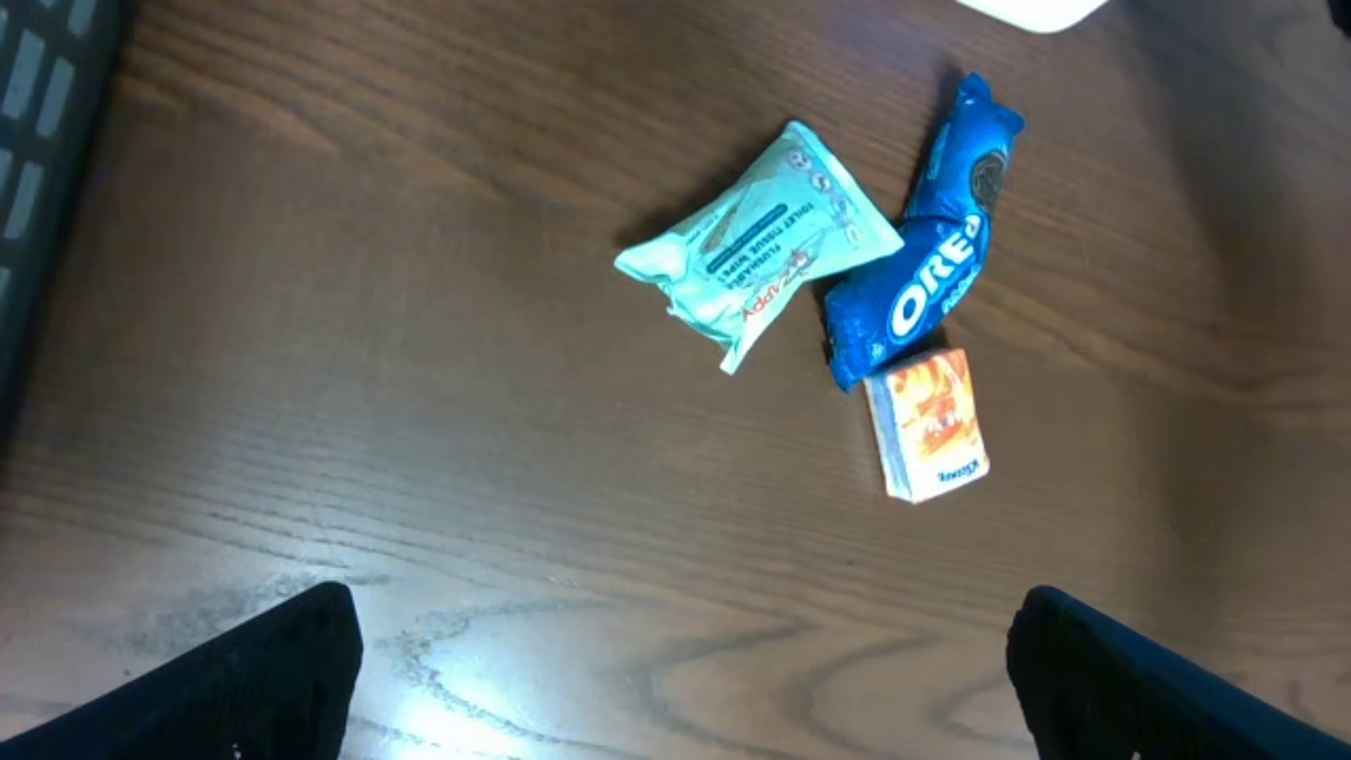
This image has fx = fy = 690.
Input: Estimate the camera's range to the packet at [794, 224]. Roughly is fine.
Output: 32 cm
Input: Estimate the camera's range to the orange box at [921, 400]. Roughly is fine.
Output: 36 cm
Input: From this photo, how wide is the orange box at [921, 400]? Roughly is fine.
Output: 5 cm
